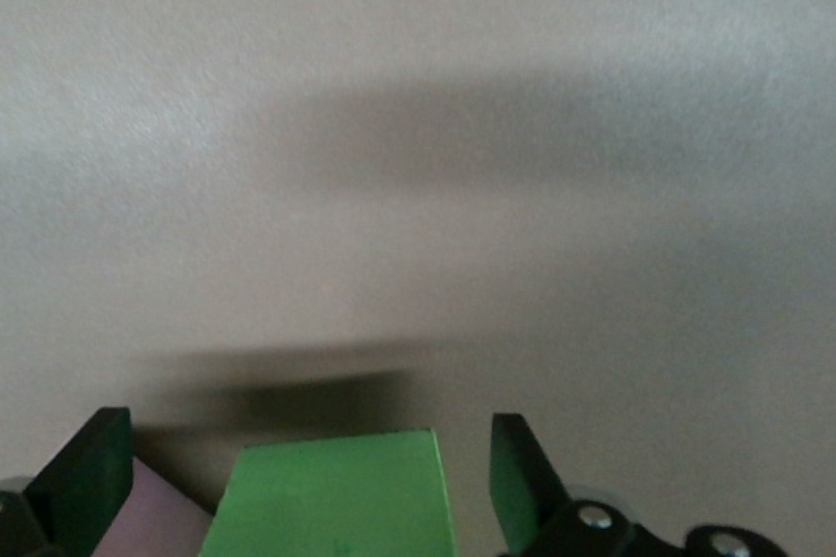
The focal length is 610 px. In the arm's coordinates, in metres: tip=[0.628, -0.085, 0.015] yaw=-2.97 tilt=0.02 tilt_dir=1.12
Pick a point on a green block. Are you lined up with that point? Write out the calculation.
Green block: at (328, 513)
Where the gripper would land: (317, 410)
Offset right in the picture ≈ 0.005 m
Offset up in the picture ≈ -0.012 m
Picture right, in the arm's axes = (cos(yaw), sin(yaw)) = (cos(-2.97), sin(-2.97)) = (-0.985, -0.171)
Picture up, in the arm's axes = (-sin(yaw), cos(yaw)) = (0.171, -0.985)
Move = offset right · picture right + offset up · picture up = 0.005 · (-0.985, -0.171) + (-0.012) · (0.171, -0.985) = (-0.007, 0.011) m
Target = tip + move = (0.628, -0.085) + (-0.007, 0.011) = (0.621, -0.074) m
Distance to move = √((-0.007)² + 0.011²) = 0.013 m
Lined up (within 0.02 m)? 0.013 < 0.02, so yes
